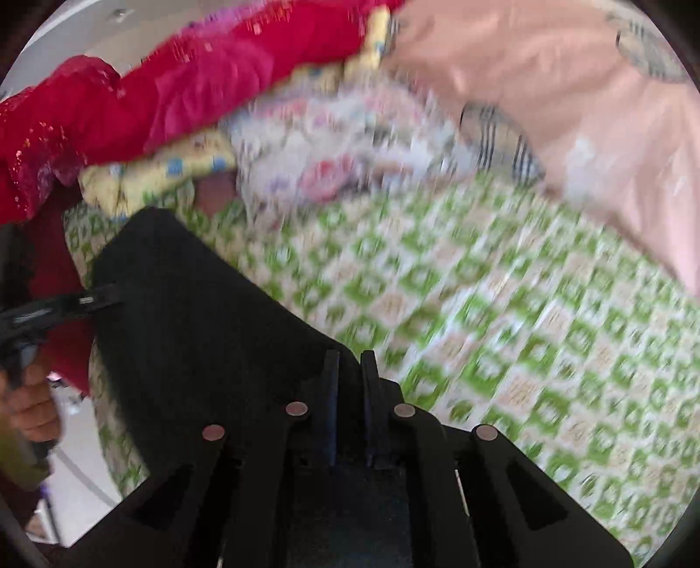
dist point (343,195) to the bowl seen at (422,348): Can't see any bowl.
point (503,119) depth (from camera): 31.8cm.
depth reading for point (543,151): 28.9cm.
floral pillow pixel: (333,149)
